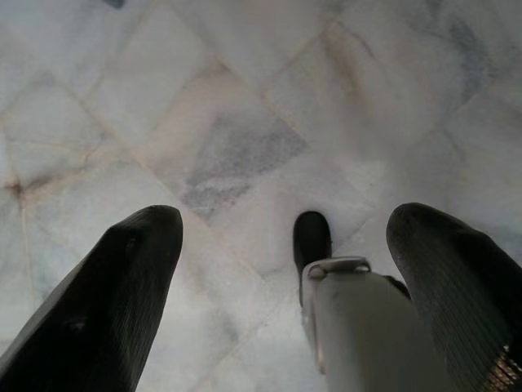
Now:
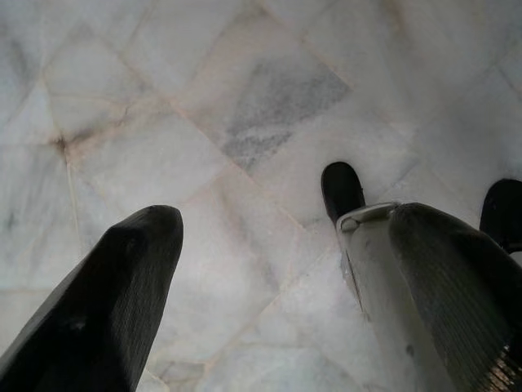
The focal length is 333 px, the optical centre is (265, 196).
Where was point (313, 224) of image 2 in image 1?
[271, 275]
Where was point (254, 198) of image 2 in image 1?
[212, 247]
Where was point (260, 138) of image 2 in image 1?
[220, 189]
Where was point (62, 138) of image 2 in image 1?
[18, 183]
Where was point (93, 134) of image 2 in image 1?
[51, 180]
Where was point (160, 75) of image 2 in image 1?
[121, 124]
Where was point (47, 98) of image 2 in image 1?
[5, 143]
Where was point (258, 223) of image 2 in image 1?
[216, 273]
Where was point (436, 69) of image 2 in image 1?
[387, 128]
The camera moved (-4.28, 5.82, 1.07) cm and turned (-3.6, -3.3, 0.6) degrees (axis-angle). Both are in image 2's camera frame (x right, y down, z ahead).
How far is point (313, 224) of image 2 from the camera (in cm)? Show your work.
In image 1: (271, 275)
Lens distortion: small
Corrected for the turn = (271, 275) rotated by (3.6, 3.3, -0.6) degrees = (291, 253)
Disparity in y = 253 − 224 = 29 px
Pixels from centre = 253 − 196 = 57 px
Depth = (focal length × move down − pixels from centre × move ahead) ÷ disparity = (333 × 5.82 − 57 × 1.07) ÷ 29 = (1938.06 − 60.99) ÷ 29 = 1877.07 ÷ 29 = 64.7 cm
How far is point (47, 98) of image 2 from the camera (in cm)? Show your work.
In image 1: (5, 143)
Lens distortion: small
Corrected for the turn = (5, 143) rotated by (3.6, 3.3, -0.6) degrees = (31, 127)
Disparity in y = 127 − 98 = 29 px
Pixels from centre = 127 − 196 = -69 px
Depth = (focal length × move down − pixels from centre × move ahead) ÷ disparity = (333 × 5.82 − (-69) × 1.07) ÷ 29 = (1938.06 − (-73.83)) ÷ 29 = 2011.89 ÷ 29 = 69.4 cm
